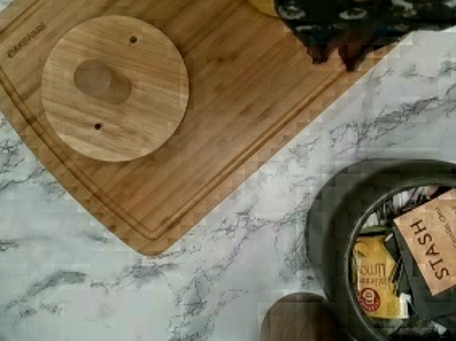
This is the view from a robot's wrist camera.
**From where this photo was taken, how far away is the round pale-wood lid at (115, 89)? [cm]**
Depth: 43.5 centimetres.

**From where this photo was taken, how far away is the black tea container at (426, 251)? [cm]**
Depth: 38.9 centimetres.

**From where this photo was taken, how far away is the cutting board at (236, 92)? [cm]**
Depth: 50.8 centimetres.

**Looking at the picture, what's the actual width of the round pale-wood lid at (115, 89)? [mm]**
roughly 140 millimetres

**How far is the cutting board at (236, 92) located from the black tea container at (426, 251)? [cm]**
Somewhere around 23.6 centimetres.

